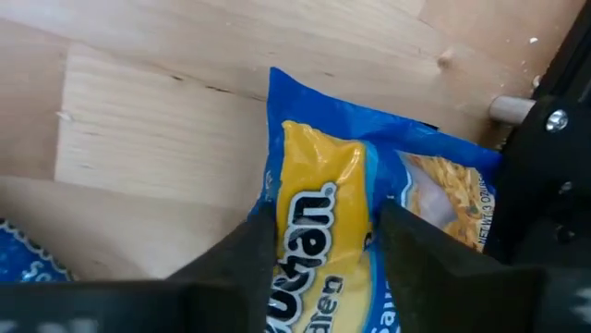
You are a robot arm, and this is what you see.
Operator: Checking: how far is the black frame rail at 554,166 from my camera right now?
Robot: 0.116 m
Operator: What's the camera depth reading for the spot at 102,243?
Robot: 0.109 m
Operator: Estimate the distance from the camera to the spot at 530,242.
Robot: 0.127 m
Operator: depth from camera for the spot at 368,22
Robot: 0.103 m
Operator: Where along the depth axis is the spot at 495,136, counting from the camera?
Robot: 0.139 m
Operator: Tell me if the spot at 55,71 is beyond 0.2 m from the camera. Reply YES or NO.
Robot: NO
